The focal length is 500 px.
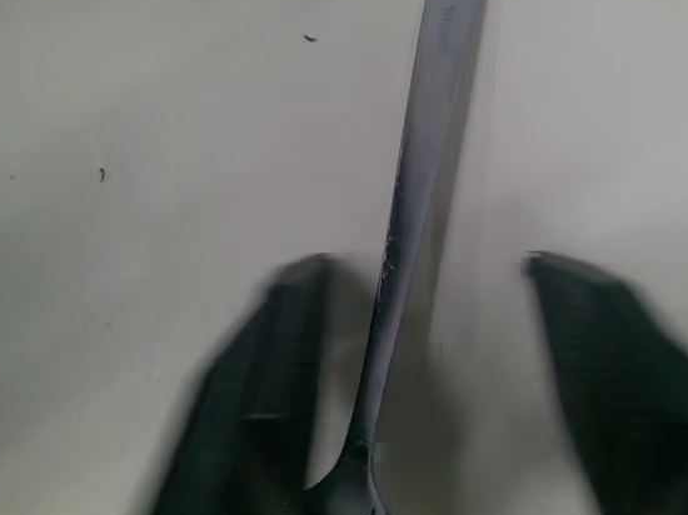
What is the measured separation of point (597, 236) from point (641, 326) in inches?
1.43

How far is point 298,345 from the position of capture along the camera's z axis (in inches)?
2.87

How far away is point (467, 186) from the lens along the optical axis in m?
0.11

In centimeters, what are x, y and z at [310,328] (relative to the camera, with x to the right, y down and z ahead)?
(-0.5, 1.1, 7.8)

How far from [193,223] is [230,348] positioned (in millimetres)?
49

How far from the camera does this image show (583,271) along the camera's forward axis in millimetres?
87

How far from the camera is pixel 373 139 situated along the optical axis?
0.368ft

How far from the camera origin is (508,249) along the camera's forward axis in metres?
0.10

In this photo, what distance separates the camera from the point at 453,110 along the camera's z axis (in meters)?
0.11

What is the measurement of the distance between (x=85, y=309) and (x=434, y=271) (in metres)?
0.08

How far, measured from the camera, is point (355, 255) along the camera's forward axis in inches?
4.13

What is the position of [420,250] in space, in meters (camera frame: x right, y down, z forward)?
(0.017, -0.002, 0.105)

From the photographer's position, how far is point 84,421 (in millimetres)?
104

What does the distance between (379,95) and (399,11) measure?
0.081ft
